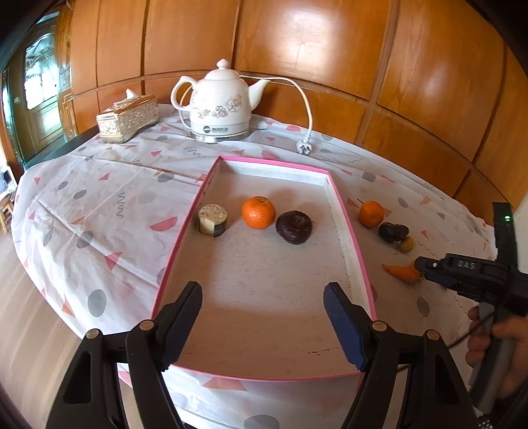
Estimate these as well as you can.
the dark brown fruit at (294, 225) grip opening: 4 cm.
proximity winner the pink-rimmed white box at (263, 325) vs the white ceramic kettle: The pink-rimmed white box.
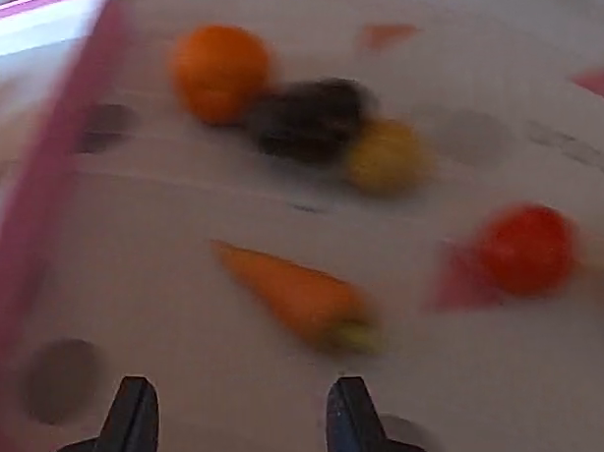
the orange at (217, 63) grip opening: 4 cm.
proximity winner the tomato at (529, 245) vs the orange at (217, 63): The tomato.
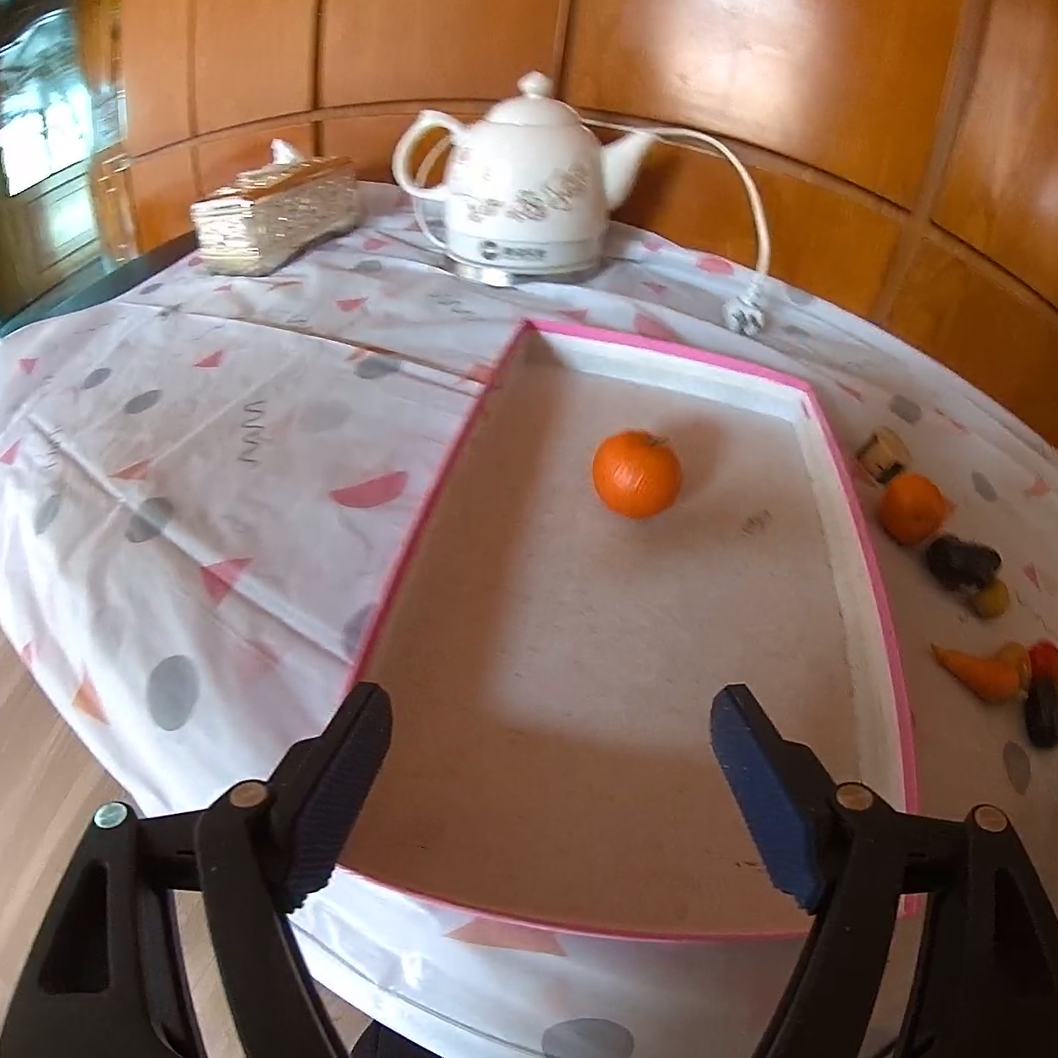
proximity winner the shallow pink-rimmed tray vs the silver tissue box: The shallow pink-rimmed tray.
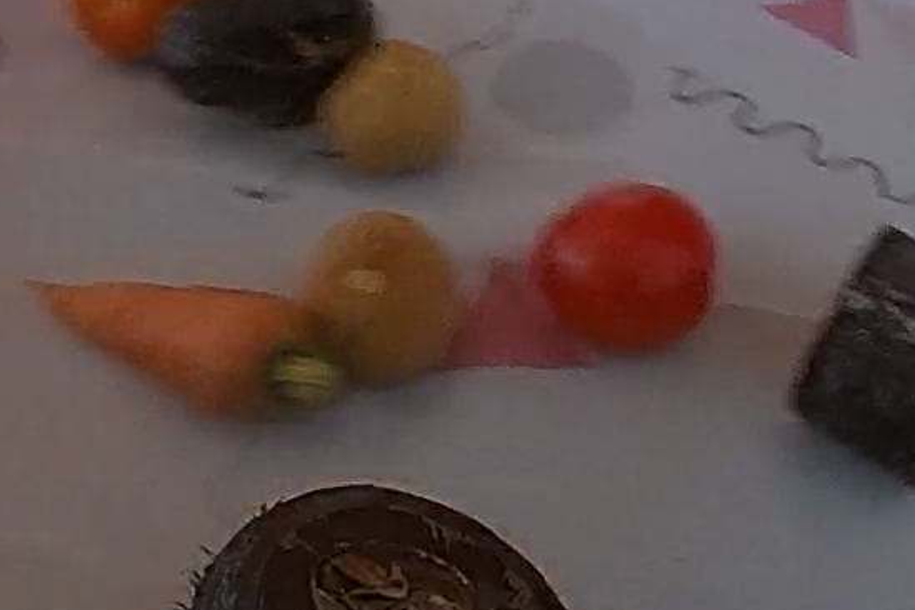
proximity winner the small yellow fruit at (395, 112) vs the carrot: The carrot.
